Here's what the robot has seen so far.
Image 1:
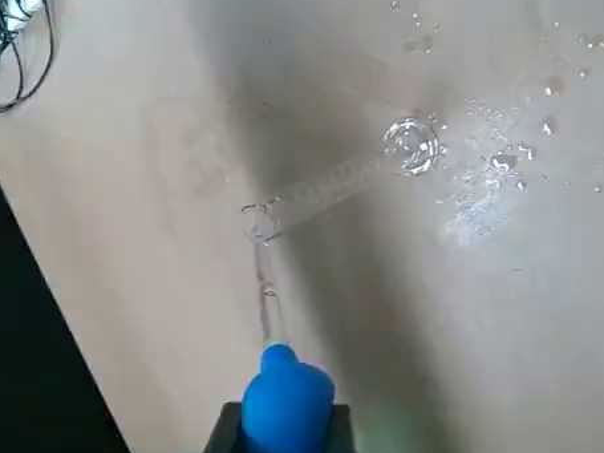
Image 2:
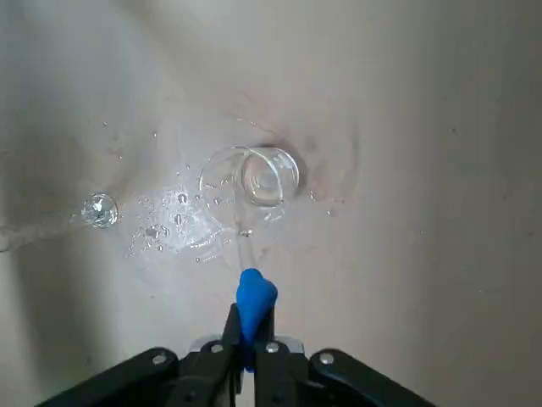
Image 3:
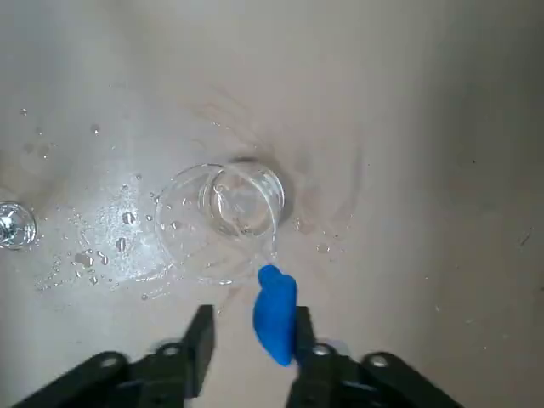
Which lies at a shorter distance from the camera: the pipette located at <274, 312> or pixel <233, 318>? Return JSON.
{"estimate": "pipette located at <274, 312>"}
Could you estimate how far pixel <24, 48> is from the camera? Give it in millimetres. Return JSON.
{"estimate_mm": 355}
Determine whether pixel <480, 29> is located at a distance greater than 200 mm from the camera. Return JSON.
{"estimate": true}
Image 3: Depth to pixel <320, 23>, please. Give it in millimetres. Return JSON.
{"estimate_mm": 321}
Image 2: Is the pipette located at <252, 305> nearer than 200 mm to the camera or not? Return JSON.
{"estimate": true}
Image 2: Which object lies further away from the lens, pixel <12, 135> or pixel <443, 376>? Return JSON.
{"estimate": "pixel <12, 135>"}
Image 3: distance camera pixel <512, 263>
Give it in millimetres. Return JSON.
{"estimate_mm": 342}
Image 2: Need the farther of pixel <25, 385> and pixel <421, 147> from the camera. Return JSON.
{"estimate": "pixel <25, 385>"}
